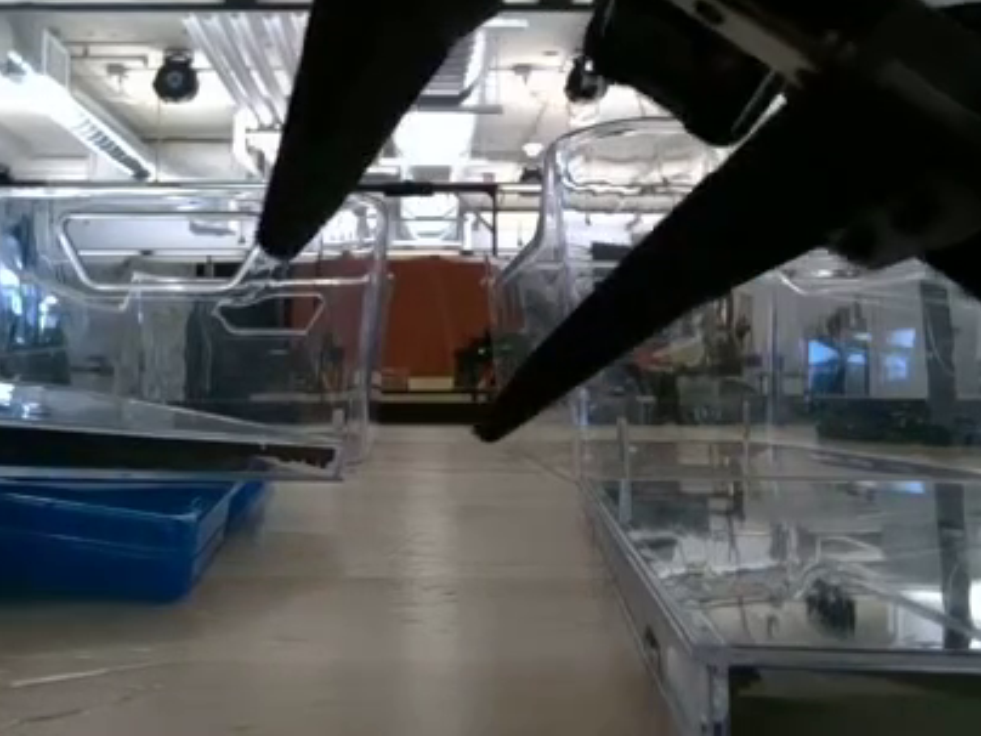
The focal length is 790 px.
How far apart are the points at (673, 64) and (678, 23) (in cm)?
1.2
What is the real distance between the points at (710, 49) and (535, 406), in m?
0.108
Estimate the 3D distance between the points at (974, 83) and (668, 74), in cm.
8.7
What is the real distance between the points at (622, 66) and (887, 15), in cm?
9.1
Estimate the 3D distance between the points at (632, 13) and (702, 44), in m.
0.019
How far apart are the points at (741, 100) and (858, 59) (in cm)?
9.5
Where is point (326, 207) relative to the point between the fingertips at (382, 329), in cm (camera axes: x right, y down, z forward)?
-1.1, -2.2, 0.9
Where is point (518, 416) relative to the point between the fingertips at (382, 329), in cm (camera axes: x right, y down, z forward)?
2.2, 1.3, -1.4
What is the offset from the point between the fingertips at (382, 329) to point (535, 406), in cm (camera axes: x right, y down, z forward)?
2.4, 1.1, -1.5
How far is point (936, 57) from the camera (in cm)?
11.7
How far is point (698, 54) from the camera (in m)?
0.186
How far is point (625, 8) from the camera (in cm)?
19.1
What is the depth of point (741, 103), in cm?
18.7
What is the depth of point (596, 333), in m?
0.115
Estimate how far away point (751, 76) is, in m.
0.180
